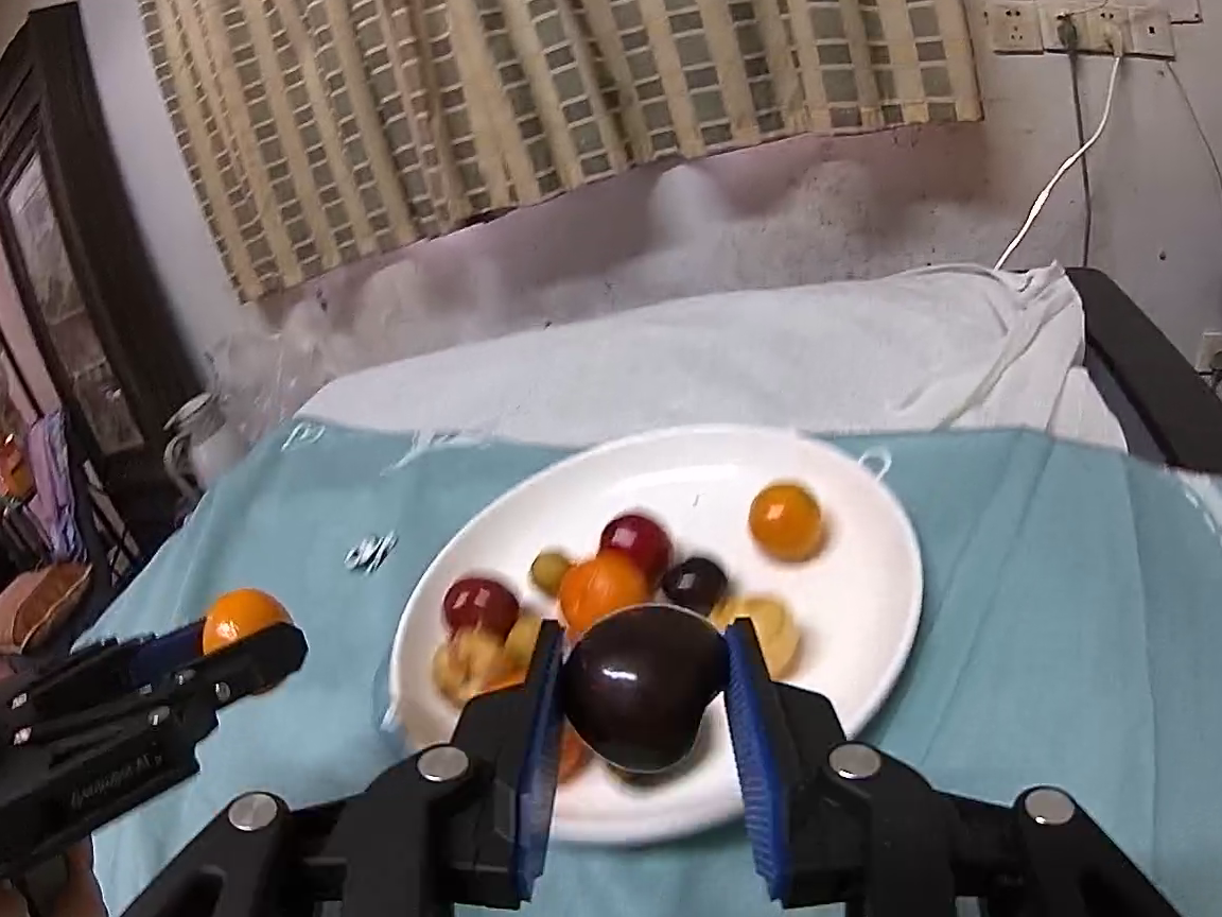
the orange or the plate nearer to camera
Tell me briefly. I'd say the orange.
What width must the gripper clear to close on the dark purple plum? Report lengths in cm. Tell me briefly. 2.6 centimetres wide.
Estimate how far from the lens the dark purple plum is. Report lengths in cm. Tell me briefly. Looks like 10.4 centimetres.
